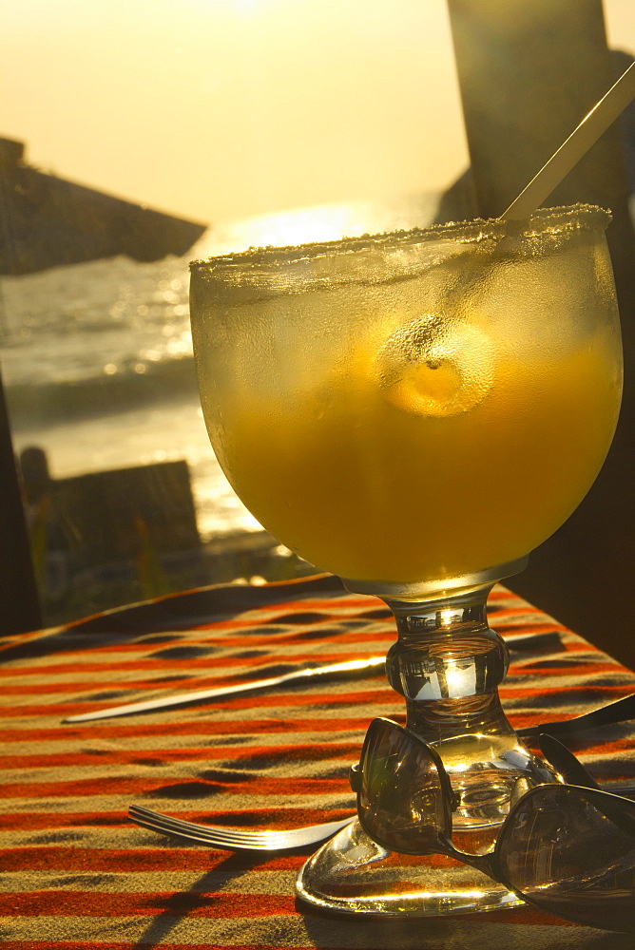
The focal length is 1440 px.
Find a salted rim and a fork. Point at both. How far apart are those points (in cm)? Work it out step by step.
Salted rim: pixel (417, 237), depth ≈ 36.6 cm
Fork: pixel (235, 835), depth ≈ 40.1 cm
Gap in the image plane ≈ 16.8 cm
Depth gap = 40.1 - 36.6 = 3.5 cm
Total distance = sqrt(gap in the image plane^2 + depth gap^2) = sqrt(16.8^2 + 3.5^2) = 17.2 cm
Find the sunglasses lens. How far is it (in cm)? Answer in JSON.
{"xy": [401, 790], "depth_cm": 36.3}
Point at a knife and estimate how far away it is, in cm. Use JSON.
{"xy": [294, 676], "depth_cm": 55.6}
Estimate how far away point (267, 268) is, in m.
0.383
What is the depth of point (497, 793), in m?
0.383
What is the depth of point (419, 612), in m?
0.400
